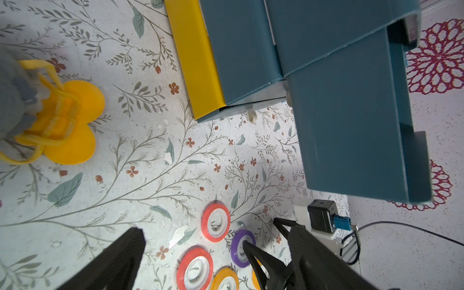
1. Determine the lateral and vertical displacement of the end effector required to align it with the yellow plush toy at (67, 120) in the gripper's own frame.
It's 148 millimeters to the left and 36 millimeters up in the gripper's frame.
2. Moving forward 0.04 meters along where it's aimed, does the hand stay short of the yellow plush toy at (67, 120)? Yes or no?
yes
